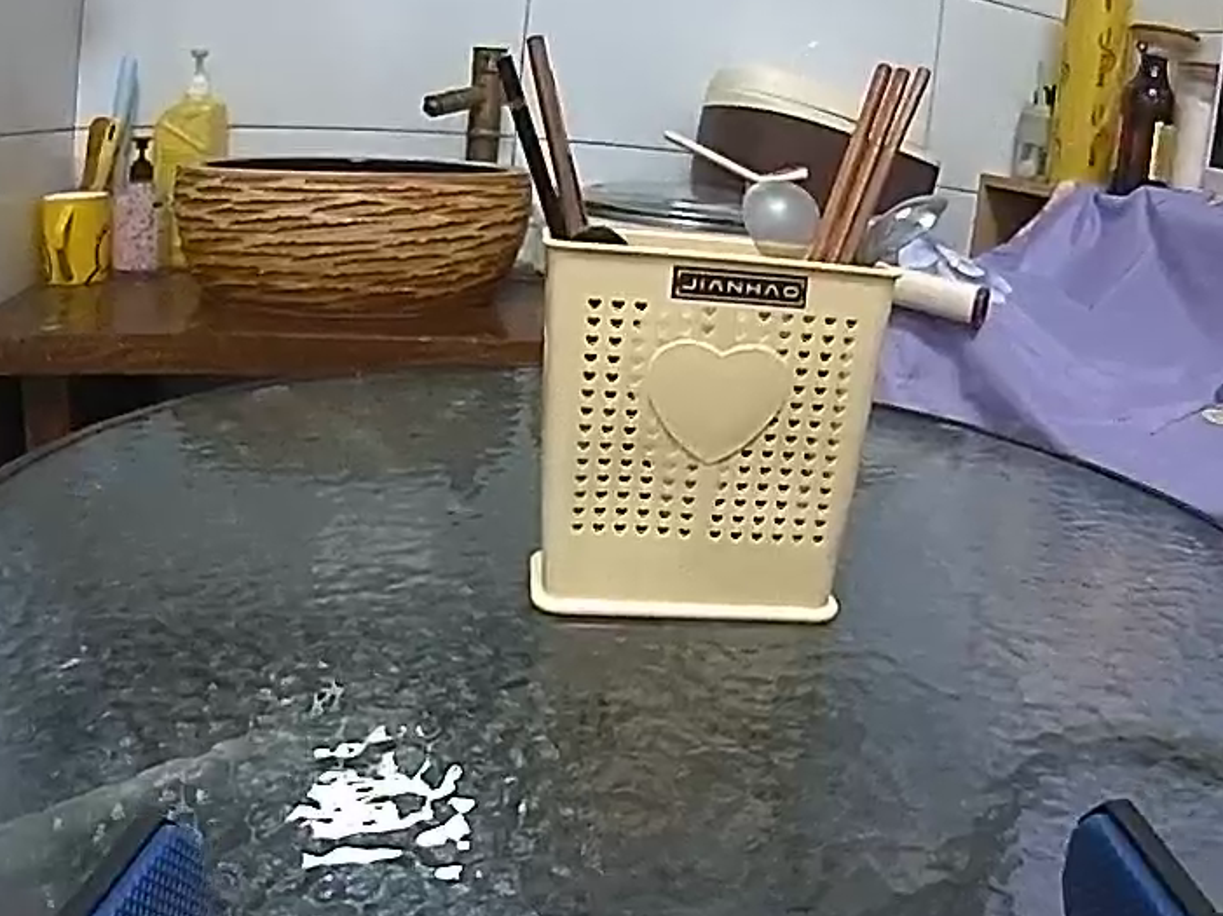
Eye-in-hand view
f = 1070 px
1. 30 cm of clearance, enough for the cream perforated utensil holder?
yes
2. Which object lies further away from the lens, the cream perforated utensil holder or the woven basin? Reply in plain English.
I think the woven basin.
